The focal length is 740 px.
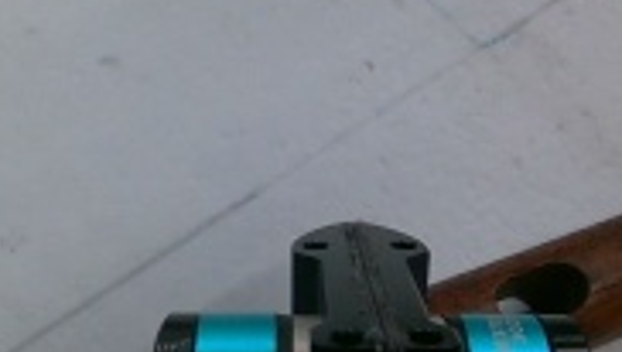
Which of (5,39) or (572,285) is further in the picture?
(5,39)

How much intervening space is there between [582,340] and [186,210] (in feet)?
0.225

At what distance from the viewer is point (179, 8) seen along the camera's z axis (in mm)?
148

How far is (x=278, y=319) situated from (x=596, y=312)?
0.053 m

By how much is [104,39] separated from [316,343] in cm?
8.9

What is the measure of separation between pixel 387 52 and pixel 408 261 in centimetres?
6.5

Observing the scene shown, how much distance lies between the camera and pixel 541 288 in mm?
99

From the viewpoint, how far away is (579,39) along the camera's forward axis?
15.4 centimetres

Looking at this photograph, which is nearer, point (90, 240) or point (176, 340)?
point (176, 340)

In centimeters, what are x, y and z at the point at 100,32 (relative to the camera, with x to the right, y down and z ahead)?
(-4.0, -2.7, 14.3)

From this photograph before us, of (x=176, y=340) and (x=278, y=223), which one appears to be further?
(x=278, y=223)

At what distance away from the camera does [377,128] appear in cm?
13.8

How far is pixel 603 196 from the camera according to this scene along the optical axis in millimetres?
136

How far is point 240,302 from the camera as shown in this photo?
0.387ft

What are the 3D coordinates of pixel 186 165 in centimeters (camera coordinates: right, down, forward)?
(-2.2, -0.2, 13.0)

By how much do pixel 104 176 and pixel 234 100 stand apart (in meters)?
0.028

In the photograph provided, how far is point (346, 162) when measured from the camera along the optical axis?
0.134 metres

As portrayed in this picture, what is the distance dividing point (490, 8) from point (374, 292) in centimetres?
9.0

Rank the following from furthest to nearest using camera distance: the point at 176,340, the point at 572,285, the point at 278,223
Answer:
1. the point at 278,223
2. the point at 572,285
3. the point at 176,340

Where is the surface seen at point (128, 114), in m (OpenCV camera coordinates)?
(-0.033, -0.011, 0.134)

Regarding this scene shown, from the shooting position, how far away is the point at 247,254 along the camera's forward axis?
0.122m

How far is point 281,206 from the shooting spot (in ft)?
0.420

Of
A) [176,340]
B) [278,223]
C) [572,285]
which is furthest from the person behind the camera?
[278,223]
